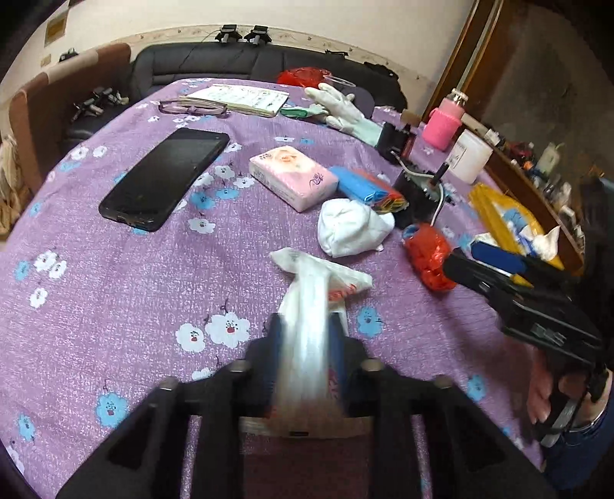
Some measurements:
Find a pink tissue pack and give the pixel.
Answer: (292,176)
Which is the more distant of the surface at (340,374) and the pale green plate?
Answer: No pale green plate in view, so I can't say.
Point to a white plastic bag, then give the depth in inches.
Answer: (315,284), 5.4 in
